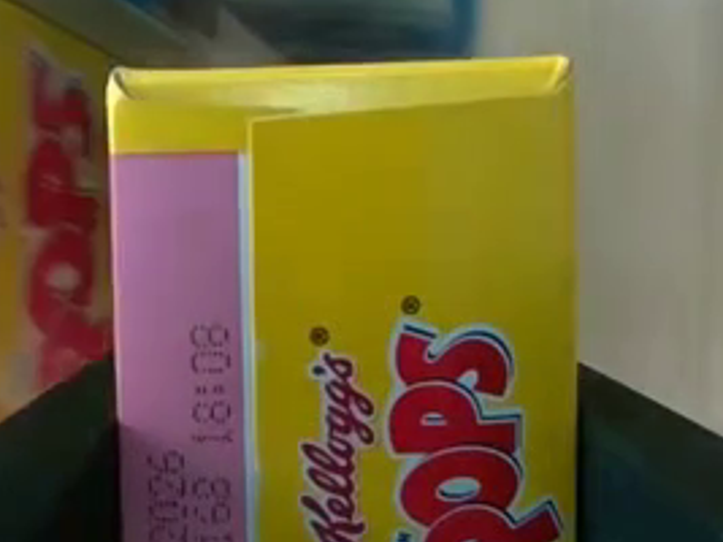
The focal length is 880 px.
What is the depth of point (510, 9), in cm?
20.1
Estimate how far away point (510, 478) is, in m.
0.077
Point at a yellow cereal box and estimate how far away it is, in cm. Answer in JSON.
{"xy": [391, 383], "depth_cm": 7.6}
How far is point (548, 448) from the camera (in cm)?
7.7
